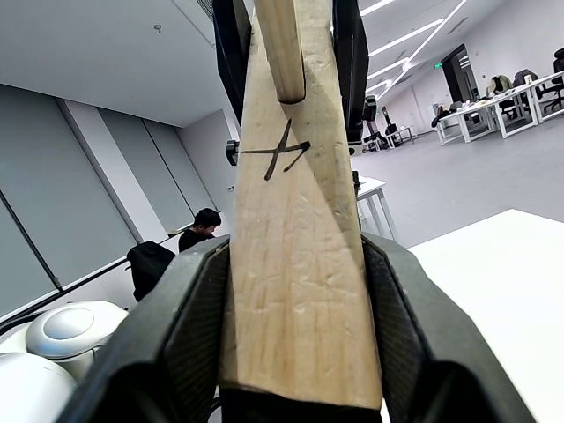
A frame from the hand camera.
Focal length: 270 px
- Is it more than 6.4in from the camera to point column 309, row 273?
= No.
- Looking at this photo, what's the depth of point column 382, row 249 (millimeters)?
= 75
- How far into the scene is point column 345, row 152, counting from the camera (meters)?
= 0.089
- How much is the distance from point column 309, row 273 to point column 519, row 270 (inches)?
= 24.7
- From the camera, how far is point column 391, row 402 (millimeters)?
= 62
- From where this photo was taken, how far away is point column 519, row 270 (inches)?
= 20.5
